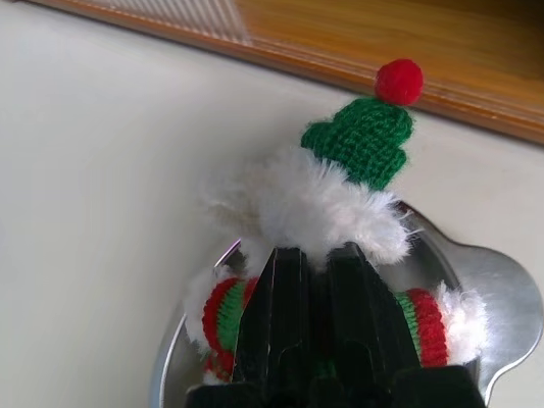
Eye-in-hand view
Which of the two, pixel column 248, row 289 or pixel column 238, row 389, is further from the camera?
Pixel column 248, row 289

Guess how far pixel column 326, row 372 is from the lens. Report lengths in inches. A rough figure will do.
Approx. 3 inches

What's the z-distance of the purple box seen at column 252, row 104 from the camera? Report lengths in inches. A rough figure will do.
No purple box in view, so I can't say.

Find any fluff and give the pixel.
column 324, row 199

